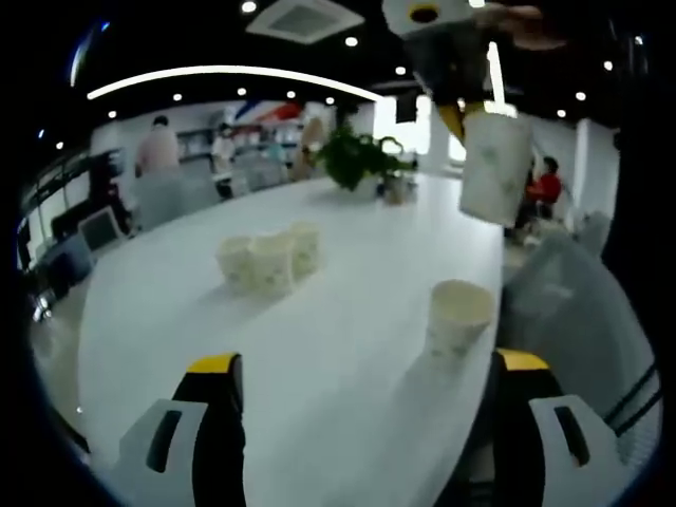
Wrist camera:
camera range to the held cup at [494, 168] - 14.1 cm
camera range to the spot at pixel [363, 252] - 49.6 cm
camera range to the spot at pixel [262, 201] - 95.7 cm
